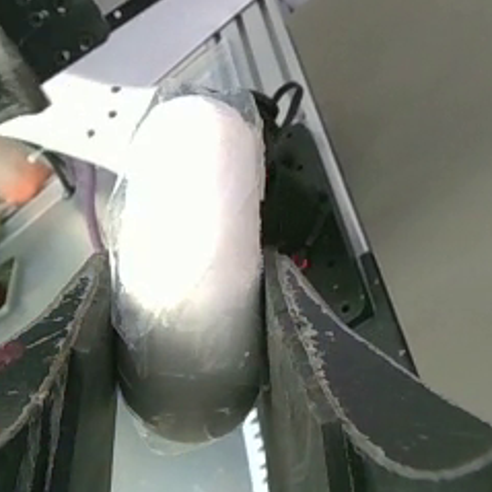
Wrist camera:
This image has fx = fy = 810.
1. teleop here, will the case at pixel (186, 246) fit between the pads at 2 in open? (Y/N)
Y
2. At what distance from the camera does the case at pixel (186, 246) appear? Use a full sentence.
Looking through the camera, the case at pixel (186, 246) is about 124 mm away.
